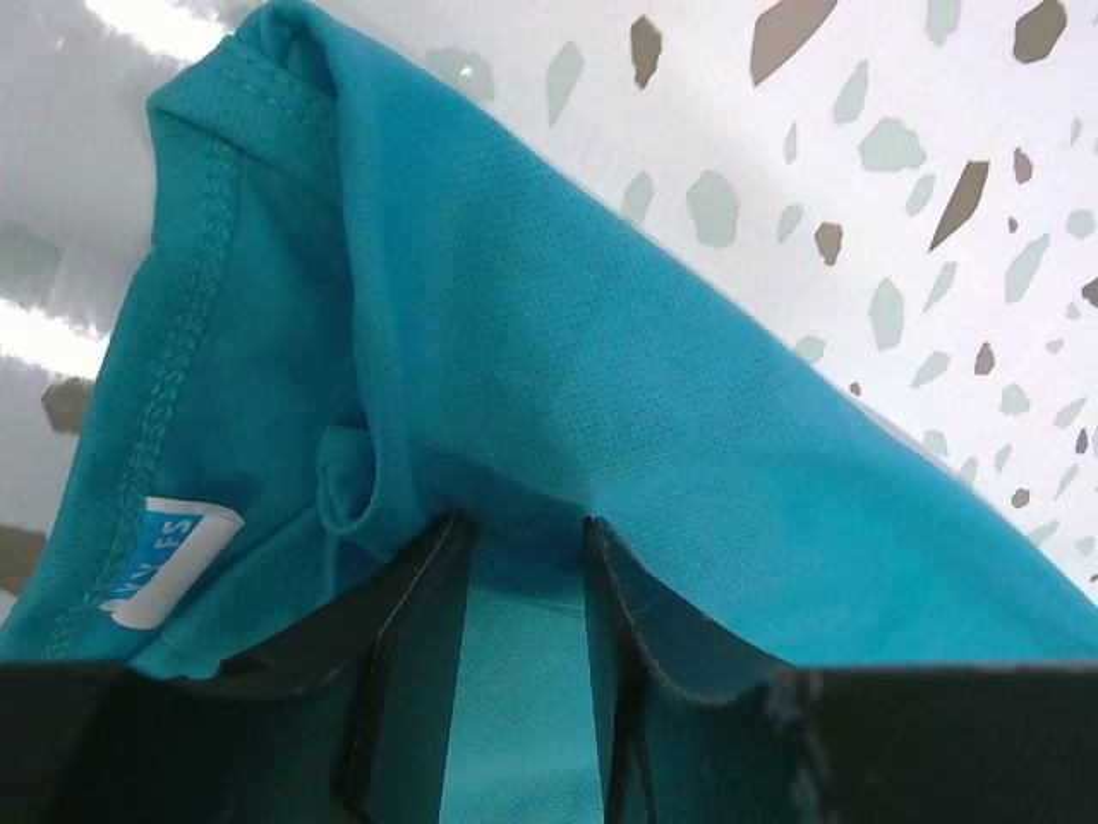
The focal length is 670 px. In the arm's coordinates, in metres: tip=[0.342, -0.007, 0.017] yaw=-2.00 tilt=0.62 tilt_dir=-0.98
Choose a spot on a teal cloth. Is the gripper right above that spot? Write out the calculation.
Teal cloth: pixel (386, 327)
Where the gripper would land: (523, 528)
Error right in the image ~ -0.026 m
Error up in the image ~ 0.047 m
Image right, in the arm's axes = (cos(yaw), sin(yaw)) = (cos(-2.00), sin(-2.00)) = (-0.416, -0.909)
Image up, in the arm's axes = (-sin(yaw), cos(yaw)) = (0.909, -0.416)
Move = error right * image right + error up * image up = -0.026 * (-0.416, -0.909) + 0.047 * (0.909, -0.416) = (0.054, 0.004) m
Goal = tip + move = (0.342, -0.007) + (0.054, 0.004) = (0.396, -0.003) m
Length of the move = sqrt(0.054**2 + 0.004**2) = 0.054 m
Lined up (within 0.02 m)? 0.054 >= 0.02, so no
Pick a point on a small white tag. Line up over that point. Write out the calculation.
Small white tag: pixel (184, 533)
Where the gripper would land: (523, 528)
Error right in the image ~ -0.065 m
Error up in the image ~ 0.011 m
Image right, in the arm's axes = (cos(yaw), sin(yaw)) = (cos(-2.00), sin(-2.00)) = (-0.416, -0.909)
Image up, in the arm's axes = (-sin(yaw), cos(yaw)) = (0.909, -0.416)
Move = error right * image right + error up * image up = -0.065 * (-0.416, -0.909) + 0.011 * (0.909, -0.416) = (0.037, 0.055) m
Goal = tip + move = (0.342, -0.007) + (0.037, 0.055) = (0.379, 0.048) m
Length of the move = sqrt(0.037**2 + 0.055**2) = 0.066 m
Lined up before moving (within 0.02 m)? 0.066 >= 0.02, so no
